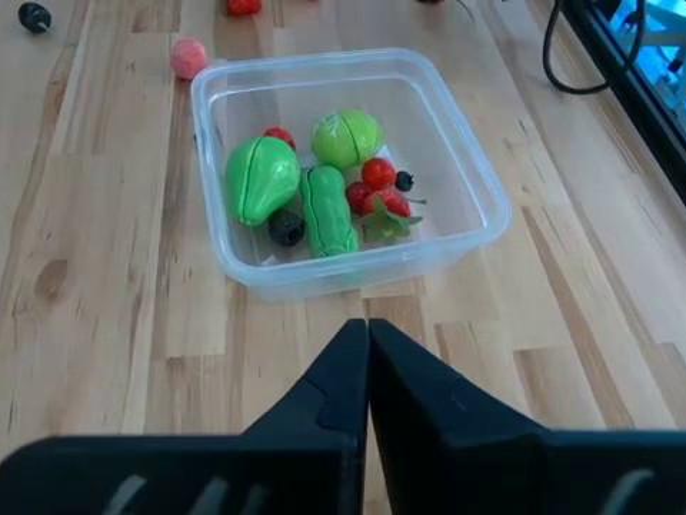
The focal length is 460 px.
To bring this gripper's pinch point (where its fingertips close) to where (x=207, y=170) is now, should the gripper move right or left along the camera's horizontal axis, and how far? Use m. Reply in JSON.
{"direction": "left", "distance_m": 0.084}

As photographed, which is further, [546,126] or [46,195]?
[546,126]

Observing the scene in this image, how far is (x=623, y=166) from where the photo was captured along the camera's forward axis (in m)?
0.404

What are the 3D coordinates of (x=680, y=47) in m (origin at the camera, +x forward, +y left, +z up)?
(2.174, -1.552, 0.963)

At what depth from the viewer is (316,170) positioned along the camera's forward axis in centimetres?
32.2

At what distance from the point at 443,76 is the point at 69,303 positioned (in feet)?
1.211

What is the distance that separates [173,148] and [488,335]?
26.9cm

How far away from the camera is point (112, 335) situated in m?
0.275

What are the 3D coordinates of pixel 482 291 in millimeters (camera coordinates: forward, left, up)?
(323, -96, -23)

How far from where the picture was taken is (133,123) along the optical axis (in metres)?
0.364

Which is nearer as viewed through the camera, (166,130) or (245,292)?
(245,292)

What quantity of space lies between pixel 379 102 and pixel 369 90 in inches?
0.50

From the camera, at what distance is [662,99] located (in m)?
0.438

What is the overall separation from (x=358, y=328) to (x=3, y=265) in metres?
0.293

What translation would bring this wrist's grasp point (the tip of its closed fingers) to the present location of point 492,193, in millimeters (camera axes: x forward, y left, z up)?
(170, -82, 57)

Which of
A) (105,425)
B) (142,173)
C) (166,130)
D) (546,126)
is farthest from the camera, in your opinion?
(546,126)

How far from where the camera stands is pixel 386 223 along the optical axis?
0.313 m

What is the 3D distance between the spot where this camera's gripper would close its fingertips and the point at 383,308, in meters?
0.199

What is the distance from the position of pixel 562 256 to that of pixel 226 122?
263 millimetres

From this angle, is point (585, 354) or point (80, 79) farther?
point (80, 79)

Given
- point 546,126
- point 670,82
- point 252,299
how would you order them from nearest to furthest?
point 252,299 < point 546,126 < point 670,82

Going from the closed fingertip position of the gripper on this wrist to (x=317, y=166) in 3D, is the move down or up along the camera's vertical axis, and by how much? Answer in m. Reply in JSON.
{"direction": "up", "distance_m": 0.083}

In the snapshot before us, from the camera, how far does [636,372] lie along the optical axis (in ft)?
1.001

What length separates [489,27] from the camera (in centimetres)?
49.3

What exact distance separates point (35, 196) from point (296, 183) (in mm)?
187

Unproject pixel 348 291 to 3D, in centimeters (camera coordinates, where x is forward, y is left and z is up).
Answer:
(31.1, -0.3, -2.2)

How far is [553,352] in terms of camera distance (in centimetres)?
30.5
